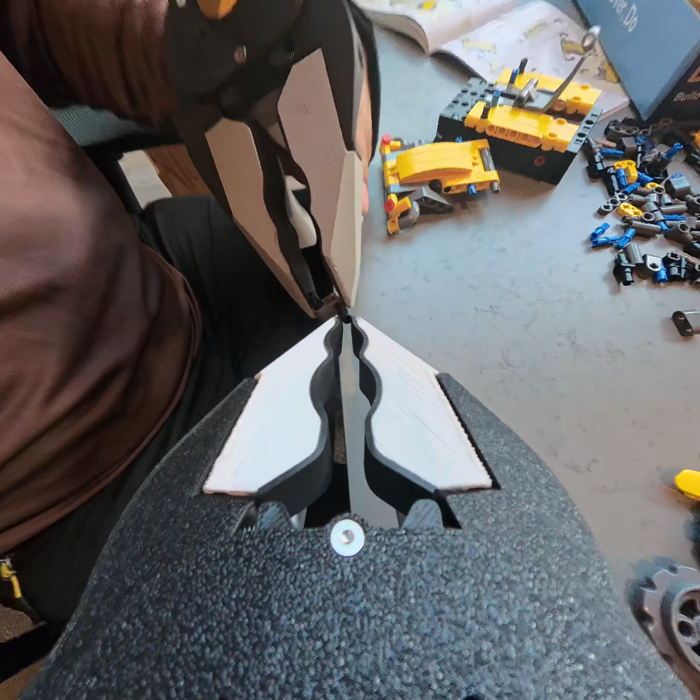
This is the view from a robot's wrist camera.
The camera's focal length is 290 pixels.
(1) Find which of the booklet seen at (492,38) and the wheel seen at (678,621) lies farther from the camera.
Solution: the booklet
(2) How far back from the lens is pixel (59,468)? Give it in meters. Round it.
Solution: 0.21 meters
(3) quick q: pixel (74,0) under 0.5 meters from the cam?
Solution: yes
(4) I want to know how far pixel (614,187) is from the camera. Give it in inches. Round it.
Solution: 8 inches
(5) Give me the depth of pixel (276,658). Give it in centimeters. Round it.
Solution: 4 centimeters
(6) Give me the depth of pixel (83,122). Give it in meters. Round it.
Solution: 0.35 meters
